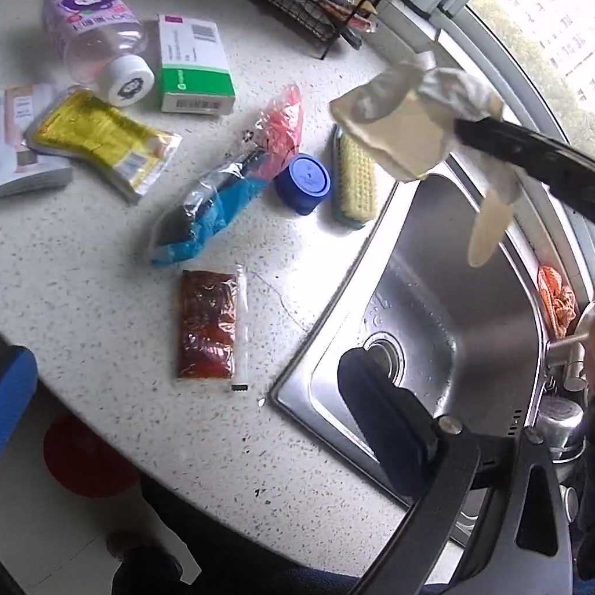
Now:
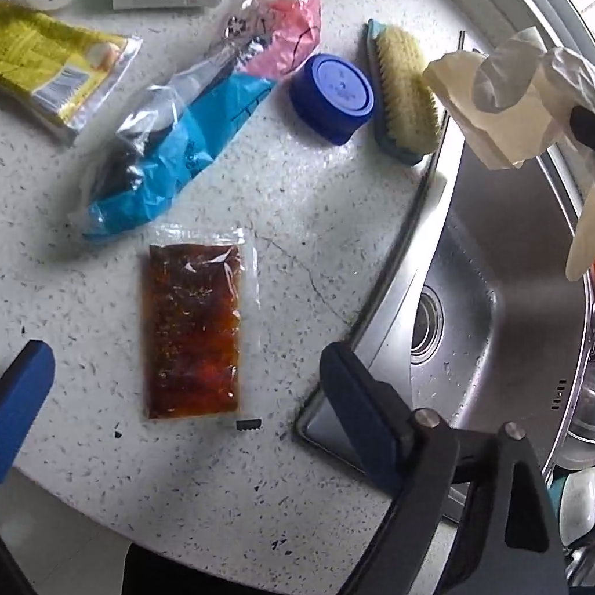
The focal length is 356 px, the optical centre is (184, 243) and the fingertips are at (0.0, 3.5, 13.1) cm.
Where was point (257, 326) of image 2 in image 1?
[245, 325]
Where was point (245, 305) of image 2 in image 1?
[238, 312]
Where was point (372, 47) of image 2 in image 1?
[336, 144]
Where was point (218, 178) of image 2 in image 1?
[225, 234]
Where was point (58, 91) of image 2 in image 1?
[128, 167]
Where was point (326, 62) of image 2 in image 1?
[300, 159]
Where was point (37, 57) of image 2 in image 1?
[113, 140]
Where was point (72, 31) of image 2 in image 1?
[137, 125]
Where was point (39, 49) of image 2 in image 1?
[114, 135]
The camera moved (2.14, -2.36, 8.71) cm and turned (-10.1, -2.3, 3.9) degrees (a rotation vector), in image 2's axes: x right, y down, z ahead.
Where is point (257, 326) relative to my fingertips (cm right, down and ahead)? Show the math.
Match in image 1: (245, 325)
Lens distortion: small
With the camera's turn undone = (245, 325) rotated by (10.1, 2.3, -3.9) degrees = (261, 257)
Shift in y = 257 - 326 = -69 px
Pixels from centre = 257 - 243 = 14 px
Depth = (focal length * move down - pixels from centre * move ahead) / shift = (356 * (-2.36) - 14 * 8.71) / (-69) = (-840.16 - 121.94) / (-69) = -962.1 / (-69) = 13.9 cm
Right of the camera: about 3.0 cm
Down from the camera: about 3.4 cm
Offset = (right, down, depth) - fingertips = (3.0, 3.4, 13.9) - (0.0, 3.5, 13.1) = (3.0, -0.1, 0.8) cm
If I closed now, would that point be between the fingertips? maybe
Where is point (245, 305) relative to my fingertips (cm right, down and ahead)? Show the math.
Match in image 1: (238, 312)
Lens distortion: small
With the camera's turn undone = (238, 312) rotated by (10.1, 2.3, -3.9) degrees = (254, 244)
Shift in y = 244 - 305 = -61 px
Pixels from centre = 244 - 243 = 1 px
Depth = (focal length * move down - pixels from centre * move ahead) / shift = (356 * (-2.36) - 1 * 8.71) / (-61) = (-840.16 - 8.71) / (-61) = -848.87 / (-61) = 13.9 cm
Right of the camera = (x - centre x) * depth / focal length = (245 - 184) * 13.9 / 356 = 2.4 cm
Down from the camera = (y - centre y) * depth / focal length = (305 - 243) * 13.9 / 356 = 2.4 cm
Offset = (right, down, depth) - fingertips = (2.4, 2.4, 13.9) - (0.0, 3.5, 13.1) = (2.4, -1.1, 0.8) cm
If I closed now, would that point be between the fingertips? maybe
